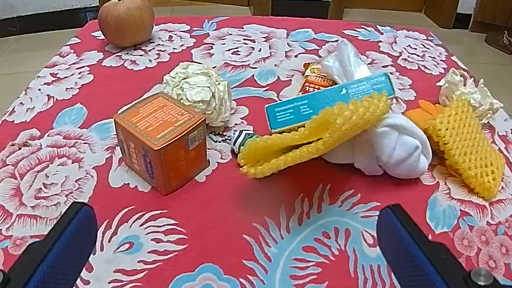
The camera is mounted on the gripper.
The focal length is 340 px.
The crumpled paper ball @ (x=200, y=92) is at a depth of 25.3 centimetres.
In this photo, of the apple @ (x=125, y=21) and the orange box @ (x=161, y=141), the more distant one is the apple.
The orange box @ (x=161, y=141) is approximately 6.8 centimetres in width.
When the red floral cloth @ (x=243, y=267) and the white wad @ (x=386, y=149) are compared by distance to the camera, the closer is the red floral cloth.
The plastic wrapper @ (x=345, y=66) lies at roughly 28.0 centimetres from the camera.
